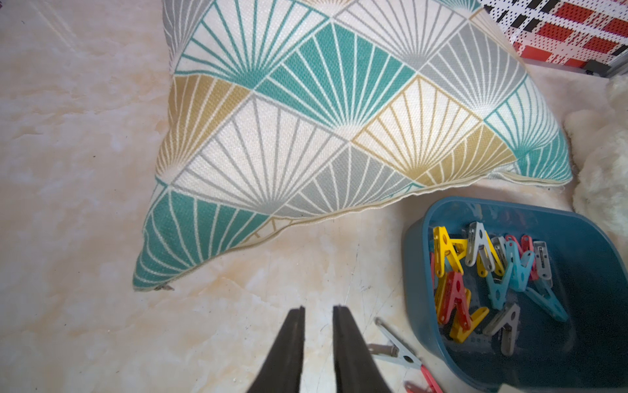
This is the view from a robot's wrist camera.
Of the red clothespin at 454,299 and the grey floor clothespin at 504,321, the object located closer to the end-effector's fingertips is the red clothespin.
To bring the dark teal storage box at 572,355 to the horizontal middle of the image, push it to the left.
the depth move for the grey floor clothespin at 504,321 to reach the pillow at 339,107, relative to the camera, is closer
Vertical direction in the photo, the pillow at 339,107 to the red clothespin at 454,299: down.
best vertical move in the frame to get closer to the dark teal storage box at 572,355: down
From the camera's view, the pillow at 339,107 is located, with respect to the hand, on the right.
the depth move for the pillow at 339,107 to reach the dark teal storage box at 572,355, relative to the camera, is farther
